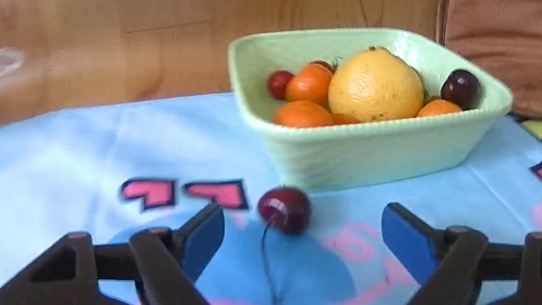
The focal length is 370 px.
> Looking at the dark red cherry at <283, 207>, how wide is it (m)? Just the number.
0.026
> Where along the depth axis is the orange fruit at <297, 113>, counting from the camera (m)? Just the number.
0.204
> What depth does the camera see the dark red cherry at <283, 207> at (m)? Just the number.
0.177
